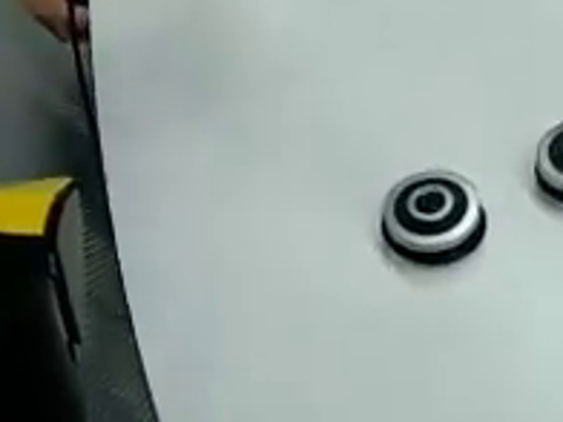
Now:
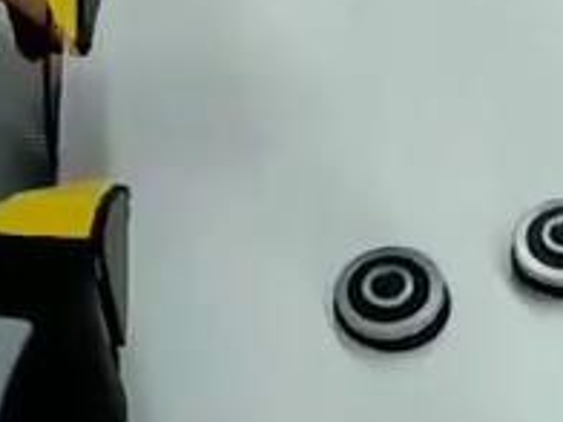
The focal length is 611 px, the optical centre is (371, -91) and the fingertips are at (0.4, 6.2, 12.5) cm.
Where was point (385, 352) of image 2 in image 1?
[428, 265]
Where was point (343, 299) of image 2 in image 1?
[390, 217]
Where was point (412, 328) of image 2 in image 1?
[452, 241]
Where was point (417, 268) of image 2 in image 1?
[456, 186]
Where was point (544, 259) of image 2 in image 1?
out of view
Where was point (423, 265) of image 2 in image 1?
[461, 184]
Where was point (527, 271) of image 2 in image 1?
[550, 182]
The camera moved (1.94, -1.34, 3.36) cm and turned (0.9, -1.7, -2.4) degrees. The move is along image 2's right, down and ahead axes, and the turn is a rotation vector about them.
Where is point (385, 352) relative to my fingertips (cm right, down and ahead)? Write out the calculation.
In image 1: (428, 265)
Lens distortion: too large to triangulate
Depth by eye ≈ 18.7 cm
Right of the camera ≈ 0.5 cm
Down from the camera ≈ 16.8 cm
Offset = (right, down, depth) − fingertips = (0.5, 16.8, 18.7) − (0.4, 6.2, 12.5) = (0.1, 10.6, 6.2) cm
Would the fingertips close on that exact spot? no
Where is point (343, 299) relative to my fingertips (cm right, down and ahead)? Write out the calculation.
In image 1: (390, 217)
Lens distortion: too large to triangulate
Depth by eye ≈ 19.6 cm
Right of the camera ≈ -1.1 cm
Down from the camera ≈ 14.7 cm
Offset = (right, down, depth) − fingertips = (-1.1, 14.7, 19.6) − (0.4, 6.2, 12.5) = (-1.5, 8.5, 7.1) cm
Would the fingertips close on that exact spot? no
